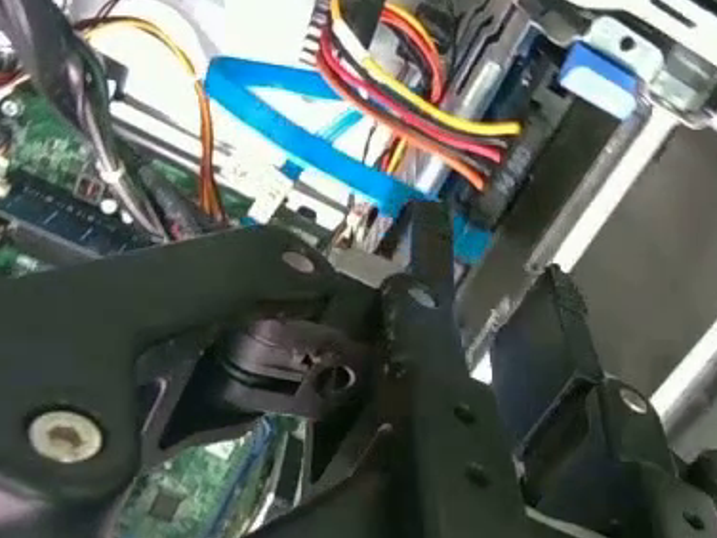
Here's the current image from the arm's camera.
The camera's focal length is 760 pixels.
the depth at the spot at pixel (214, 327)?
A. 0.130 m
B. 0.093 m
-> B.
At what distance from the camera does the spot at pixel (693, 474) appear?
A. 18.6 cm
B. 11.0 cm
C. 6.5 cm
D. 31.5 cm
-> B.
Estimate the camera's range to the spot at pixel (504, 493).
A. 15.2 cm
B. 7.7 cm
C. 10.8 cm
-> B.
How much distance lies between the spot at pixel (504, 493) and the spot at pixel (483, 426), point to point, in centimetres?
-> 1.1 cm
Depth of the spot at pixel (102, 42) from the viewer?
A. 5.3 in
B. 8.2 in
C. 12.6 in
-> C.
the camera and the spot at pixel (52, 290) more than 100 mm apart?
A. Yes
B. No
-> B.
